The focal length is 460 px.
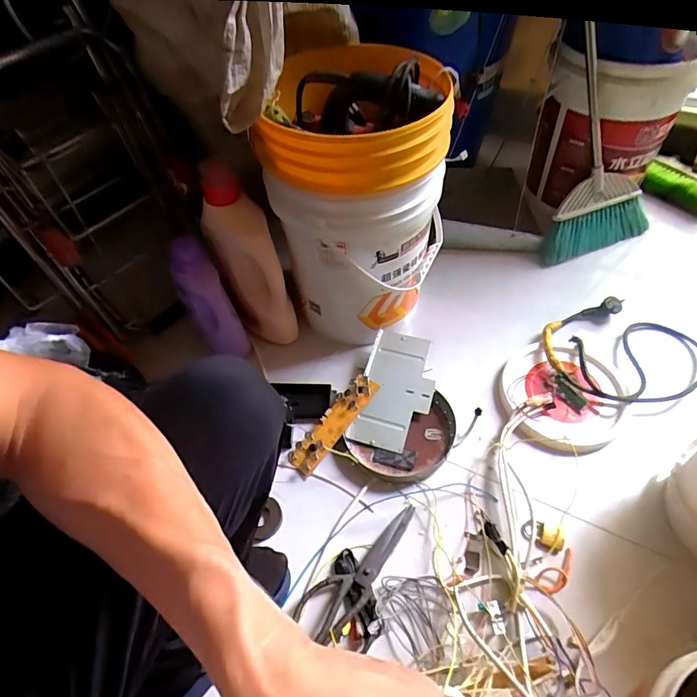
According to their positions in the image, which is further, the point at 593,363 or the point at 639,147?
the point at 639,147

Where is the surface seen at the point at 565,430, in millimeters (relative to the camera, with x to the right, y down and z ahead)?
(381, 145, 816)

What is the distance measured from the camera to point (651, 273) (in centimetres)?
129.8

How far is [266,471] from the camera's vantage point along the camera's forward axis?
1.284 feet

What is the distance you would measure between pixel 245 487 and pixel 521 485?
549mm

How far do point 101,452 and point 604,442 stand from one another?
80.4 cm

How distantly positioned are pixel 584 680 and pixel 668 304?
1.068 m

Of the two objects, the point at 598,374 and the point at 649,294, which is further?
the point at 649,294

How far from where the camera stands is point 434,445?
83.2 centimetres

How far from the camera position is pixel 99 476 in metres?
0.272

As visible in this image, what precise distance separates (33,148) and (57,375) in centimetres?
61.0

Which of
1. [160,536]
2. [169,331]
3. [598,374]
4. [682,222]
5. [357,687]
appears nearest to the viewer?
[357,687]

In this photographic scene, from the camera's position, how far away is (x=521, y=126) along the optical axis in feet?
3.912

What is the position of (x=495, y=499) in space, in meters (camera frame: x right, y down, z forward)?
(0.242, 0.249, 0.766)

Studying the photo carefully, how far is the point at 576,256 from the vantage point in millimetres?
1094

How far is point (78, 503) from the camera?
26.8 cm

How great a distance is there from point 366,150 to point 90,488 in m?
0.500

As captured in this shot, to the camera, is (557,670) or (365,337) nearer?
(557,670)

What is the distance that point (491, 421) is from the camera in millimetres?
845

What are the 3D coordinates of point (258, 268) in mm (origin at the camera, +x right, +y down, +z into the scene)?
(-165, -148, 855)

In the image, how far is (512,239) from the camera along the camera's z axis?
108.2cm

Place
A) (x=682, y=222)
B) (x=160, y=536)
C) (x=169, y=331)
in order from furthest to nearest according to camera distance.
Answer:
(x=682, y=222)
(x=169, y=331)
(x=160, y=536)

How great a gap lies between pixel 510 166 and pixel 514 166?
0.014 m
